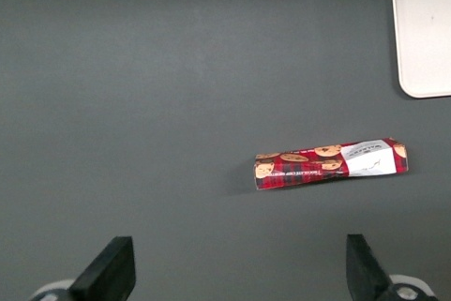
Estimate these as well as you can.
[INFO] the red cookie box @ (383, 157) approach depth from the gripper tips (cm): 37.6
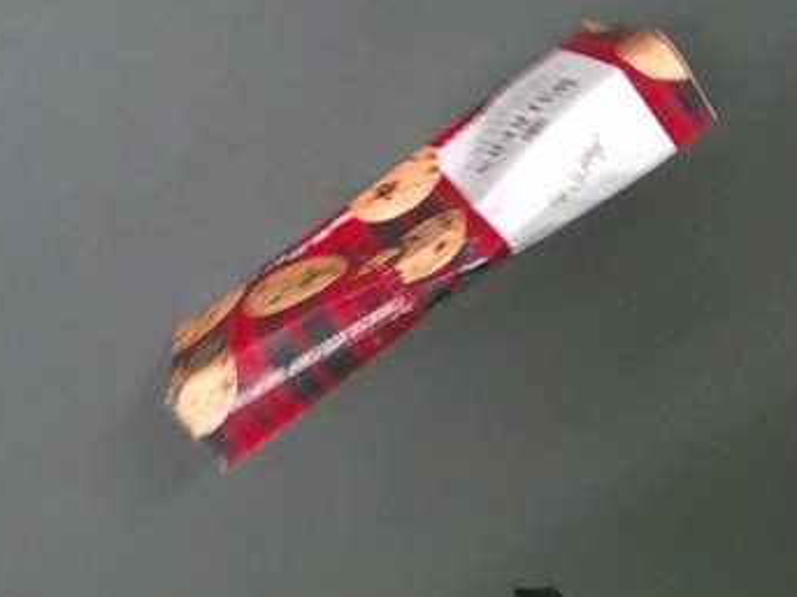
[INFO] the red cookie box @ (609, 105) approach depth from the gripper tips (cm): 17.6
